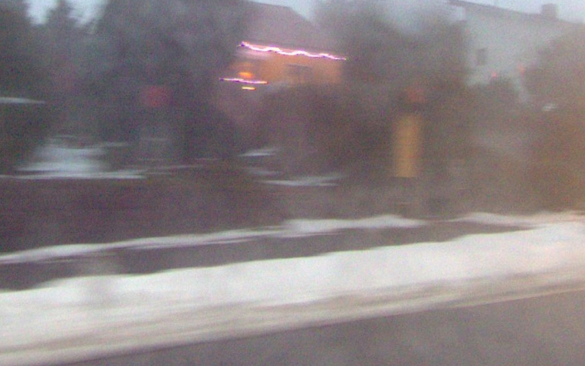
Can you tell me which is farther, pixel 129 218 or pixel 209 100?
pixel 209 100

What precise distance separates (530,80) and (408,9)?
21.0 meters

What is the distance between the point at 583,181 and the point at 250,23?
9829 mm

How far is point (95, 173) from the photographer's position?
28.1ft

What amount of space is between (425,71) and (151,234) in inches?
244

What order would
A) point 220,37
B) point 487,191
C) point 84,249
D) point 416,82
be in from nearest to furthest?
1. point 84,249
2. point 416,82
3. point 220,37
4. point 487,191

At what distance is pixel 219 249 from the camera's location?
8.44m

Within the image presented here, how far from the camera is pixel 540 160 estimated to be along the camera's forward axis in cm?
1759

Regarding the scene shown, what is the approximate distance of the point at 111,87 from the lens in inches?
523

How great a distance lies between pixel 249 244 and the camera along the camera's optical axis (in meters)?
8.94

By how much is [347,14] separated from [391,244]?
18.1ft

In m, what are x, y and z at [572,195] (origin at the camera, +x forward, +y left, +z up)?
(18.79, -7.00, -0.28)

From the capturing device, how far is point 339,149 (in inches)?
527

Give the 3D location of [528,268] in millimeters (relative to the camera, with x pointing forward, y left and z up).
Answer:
(8429, -2657, -935)

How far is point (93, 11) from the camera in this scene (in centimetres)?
1383

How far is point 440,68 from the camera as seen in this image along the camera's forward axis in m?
12.8

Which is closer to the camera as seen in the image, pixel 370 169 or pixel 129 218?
pixel 129 218

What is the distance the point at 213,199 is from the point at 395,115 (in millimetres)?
4677

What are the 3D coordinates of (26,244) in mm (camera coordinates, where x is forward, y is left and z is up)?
(7732, 3193, -720)

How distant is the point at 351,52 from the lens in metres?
12.7

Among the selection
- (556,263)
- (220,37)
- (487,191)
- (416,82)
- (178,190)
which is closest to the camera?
(556,263)

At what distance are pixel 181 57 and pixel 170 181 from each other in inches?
169

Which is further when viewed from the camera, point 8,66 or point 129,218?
point 8,66
